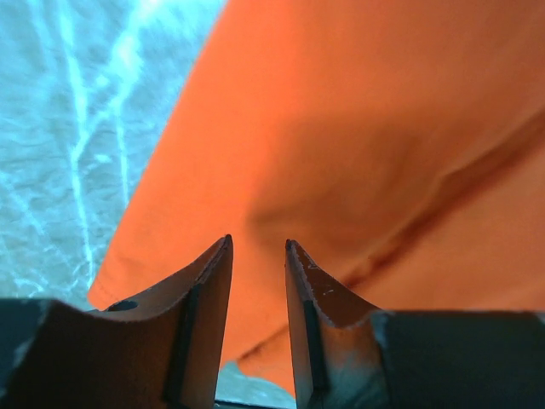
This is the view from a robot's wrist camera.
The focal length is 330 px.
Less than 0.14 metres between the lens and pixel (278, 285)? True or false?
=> false
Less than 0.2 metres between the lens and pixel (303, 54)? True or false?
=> true
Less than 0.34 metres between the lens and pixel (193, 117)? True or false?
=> true
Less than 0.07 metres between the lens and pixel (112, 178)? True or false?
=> false
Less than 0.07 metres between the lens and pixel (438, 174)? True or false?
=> false
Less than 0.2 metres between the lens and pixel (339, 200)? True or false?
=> true
